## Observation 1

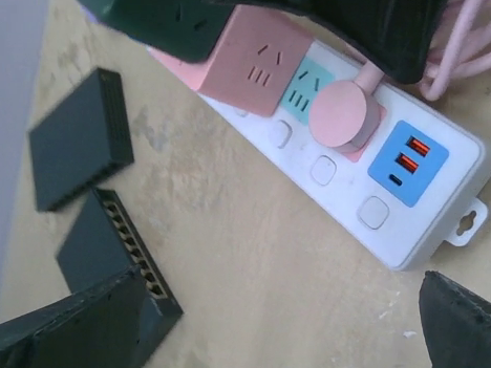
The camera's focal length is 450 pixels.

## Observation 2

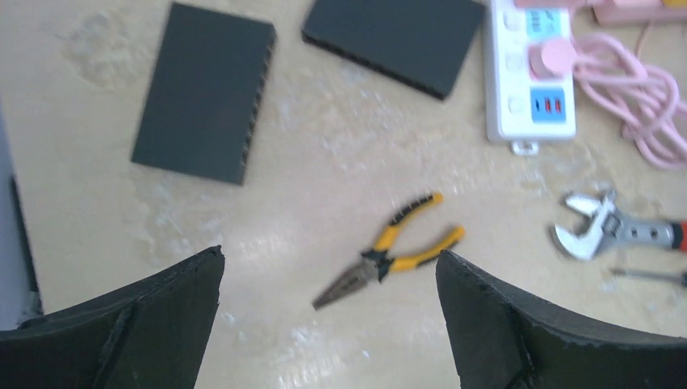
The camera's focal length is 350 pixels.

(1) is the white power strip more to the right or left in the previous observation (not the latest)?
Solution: Right
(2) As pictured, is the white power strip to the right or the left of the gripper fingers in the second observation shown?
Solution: Right
